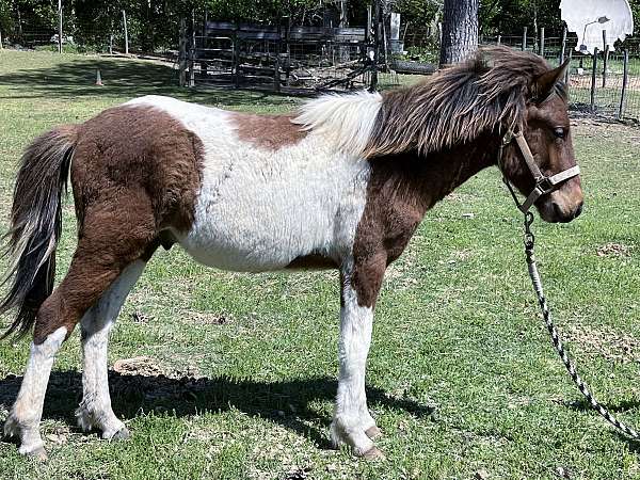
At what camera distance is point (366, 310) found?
3.73 metres

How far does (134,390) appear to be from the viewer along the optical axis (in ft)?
14.3

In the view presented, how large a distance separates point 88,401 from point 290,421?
111 centimetres

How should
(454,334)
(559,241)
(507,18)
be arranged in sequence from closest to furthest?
1. (454,334)
2. (559,241)
3. (507,18)

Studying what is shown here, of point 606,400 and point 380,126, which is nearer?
point 380,126

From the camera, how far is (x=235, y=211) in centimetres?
362

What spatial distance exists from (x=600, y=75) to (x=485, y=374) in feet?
73.8

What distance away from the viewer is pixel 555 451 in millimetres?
3926

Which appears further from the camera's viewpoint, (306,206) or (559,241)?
(559,241)

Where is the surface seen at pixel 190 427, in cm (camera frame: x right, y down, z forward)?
(-71, 102, 401)

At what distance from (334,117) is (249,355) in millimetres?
1942

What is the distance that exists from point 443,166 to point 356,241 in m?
0.61

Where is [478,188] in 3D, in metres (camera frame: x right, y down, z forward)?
(2.29, -0.75, 10.61)

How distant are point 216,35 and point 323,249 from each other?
2130cm

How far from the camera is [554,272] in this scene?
677 cm

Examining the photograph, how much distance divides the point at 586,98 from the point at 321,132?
63.2 feet

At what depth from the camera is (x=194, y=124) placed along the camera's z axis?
12.1ft

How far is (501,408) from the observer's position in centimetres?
438

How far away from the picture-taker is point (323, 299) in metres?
6.01

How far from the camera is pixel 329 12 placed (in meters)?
30.2

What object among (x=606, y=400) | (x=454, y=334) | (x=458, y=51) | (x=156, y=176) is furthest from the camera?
(x=458, y=51)

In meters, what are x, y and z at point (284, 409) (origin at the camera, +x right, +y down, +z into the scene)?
(-0.21, 0.99, 4.28)

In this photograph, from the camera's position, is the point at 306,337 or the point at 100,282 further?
the point at 306,337
